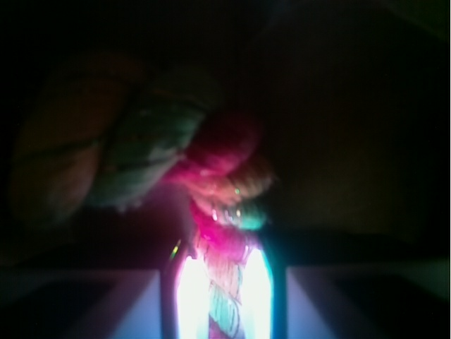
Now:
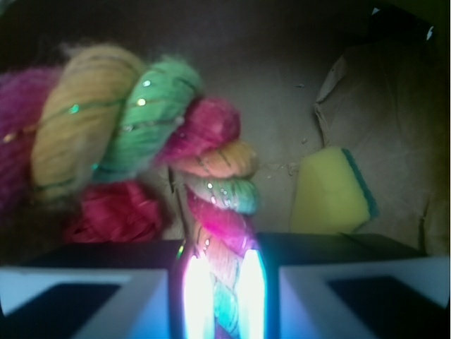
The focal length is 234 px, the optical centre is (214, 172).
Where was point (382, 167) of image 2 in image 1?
out of view
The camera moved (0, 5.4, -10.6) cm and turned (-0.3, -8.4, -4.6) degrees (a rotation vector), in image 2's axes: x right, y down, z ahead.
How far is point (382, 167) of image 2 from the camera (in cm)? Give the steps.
Match in image 1: out of view, so can't triangulate
Estimated depth ~ 15.0 cm
